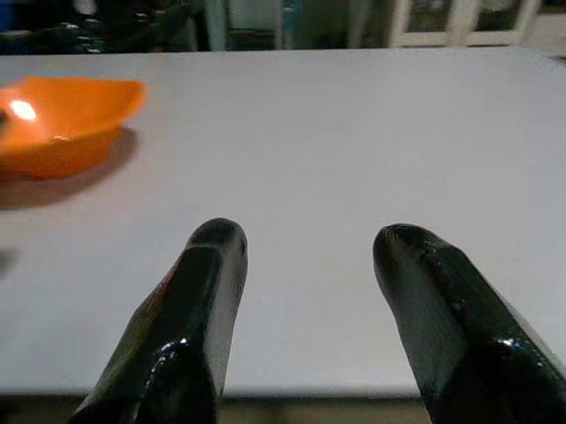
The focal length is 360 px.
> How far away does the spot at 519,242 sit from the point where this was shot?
~24.0 cm
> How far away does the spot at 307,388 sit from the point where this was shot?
~16.8 cm
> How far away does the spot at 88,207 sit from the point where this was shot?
~29.5 cm
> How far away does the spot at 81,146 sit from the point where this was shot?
~29.8 cm
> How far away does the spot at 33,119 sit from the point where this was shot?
~37.9 cm
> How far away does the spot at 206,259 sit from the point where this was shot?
~7.4 cm
